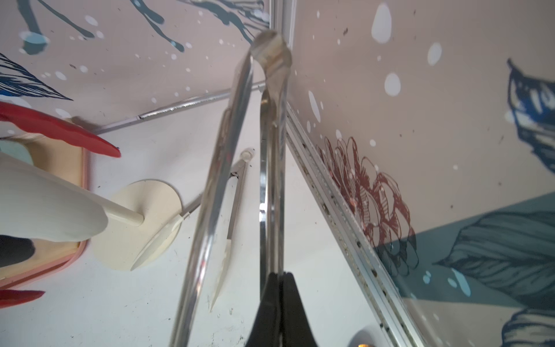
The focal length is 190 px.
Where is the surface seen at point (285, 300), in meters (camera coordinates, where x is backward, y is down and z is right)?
(-0.075, 0.046, 0.003)

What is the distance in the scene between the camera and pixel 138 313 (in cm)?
27.7

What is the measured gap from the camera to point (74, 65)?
1.168ft

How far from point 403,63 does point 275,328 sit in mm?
253

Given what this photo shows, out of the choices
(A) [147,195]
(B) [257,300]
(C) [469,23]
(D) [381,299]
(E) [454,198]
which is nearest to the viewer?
(C) [469,23]

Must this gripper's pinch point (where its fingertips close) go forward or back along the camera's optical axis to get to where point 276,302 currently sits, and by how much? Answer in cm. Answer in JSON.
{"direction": "back", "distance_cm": 2.1}

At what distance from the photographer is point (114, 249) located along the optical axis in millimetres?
307

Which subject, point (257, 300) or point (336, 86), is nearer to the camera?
point (257, 300)

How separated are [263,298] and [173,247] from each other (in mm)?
300

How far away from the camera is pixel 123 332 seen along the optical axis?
0.875ft

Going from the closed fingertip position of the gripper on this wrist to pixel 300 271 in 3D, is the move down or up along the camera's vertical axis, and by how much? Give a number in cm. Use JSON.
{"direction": "down", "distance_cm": 9.8}

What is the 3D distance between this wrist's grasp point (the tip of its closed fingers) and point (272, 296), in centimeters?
1.9

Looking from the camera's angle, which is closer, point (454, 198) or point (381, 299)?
point (454, 198)

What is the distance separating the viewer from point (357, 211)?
0.39 metres

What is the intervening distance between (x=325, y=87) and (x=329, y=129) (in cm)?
7.6

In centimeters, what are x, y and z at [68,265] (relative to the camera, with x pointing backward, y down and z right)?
(-29.5, 13.2, -31.8)

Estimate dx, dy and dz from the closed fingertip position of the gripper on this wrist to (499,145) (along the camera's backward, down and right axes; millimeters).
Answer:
(-64, -70, 181)

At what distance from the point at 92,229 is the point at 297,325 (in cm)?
17.8

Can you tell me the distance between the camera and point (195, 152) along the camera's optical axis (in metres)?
0.40

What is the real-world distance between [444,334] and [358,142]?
29.1 centimetres

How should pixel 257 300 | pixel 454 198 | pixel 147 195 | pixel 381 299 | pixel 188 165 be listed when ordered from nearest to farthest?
1. pixel 454 198
2. pixel 257 300
3. pixel 381 299
4. pixel 147 195
5. pixel 188 165

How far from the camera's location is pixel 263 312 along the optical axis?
0.226 feet

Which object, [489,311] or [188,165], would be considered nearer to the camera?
[489,311]

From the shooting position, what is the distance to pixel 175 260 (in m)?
0.31

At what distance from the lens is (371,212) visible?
0.35 m

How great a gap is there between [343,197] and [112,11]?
0.53 m

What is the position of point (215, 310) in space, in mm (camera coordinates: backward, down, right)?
(-283, 189, -91)
